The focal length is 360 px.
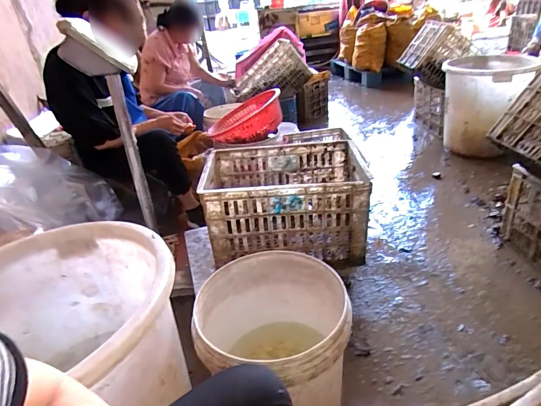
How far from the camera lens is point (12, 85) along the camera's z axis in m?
1.83

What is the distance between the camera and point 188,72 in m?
2.63

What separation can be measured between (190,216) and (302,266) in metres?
0.98

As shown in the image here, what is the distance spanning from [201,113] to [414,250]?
1.37m

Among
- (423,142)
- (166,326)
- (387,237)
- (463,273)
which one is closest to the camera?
(166,326)

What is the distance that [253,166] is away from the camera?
1.34m

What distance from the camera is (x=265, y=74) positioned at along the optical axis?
2.48 m

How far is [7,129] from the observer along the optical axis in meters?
1.58

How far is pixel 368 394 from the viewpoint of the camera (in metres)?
0.90

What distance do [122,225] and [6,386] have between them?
509 millimetres

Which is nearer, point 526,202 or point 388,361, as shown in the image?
point 388,361

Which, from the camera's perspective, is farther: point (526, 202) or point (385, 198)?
point (385, 198)

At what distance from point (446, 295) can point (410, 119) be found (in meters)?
1.80

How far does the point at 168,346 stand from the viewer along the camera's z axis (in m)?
0.65

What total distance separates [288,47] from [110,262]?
197.2 centimetres

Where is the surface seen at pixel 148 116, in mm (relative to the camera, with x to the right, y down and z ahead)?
(-589, -418, 1760)

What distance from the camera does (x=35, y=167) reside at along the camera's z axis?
142.4 centimetres

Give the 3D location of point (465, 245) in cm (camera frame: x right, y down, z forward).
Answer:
(76.3, 16.7, 137.5)

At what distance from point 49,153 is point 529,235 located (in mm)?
1843

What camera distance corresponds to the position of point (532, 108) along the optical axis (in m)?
1.00

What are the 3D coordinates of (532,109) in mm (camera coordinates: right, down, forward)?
(748, -267, 997)

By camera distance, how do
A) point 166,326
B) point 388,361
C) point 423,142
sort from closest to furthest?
point 166,326 → point 388,361 → point 423,142

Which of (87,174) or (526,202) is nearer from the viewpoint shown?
(526,202)
